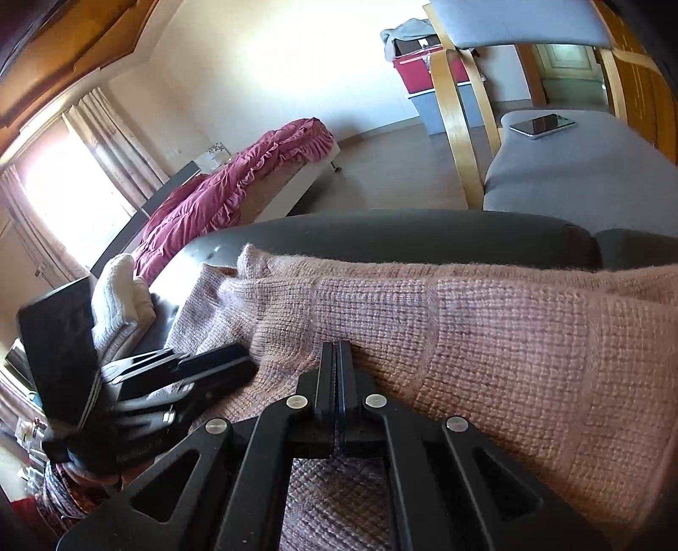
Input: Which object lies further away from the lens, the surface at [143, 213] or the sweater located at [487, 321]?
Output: The surface at [143, 213].
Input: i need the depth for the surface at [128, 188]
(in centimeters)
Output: 207.0 centimeters.
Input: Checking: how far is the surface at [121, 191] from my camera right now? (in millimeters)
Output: 2017 millimeters.
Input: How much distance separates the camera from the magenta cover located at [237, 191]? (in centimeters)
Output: 118.8 centimeters.
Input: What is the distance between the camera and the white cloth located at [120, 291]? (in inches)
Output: 16.1 inches.
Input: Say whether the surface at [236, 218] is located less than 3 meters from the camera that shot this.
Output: Yes.
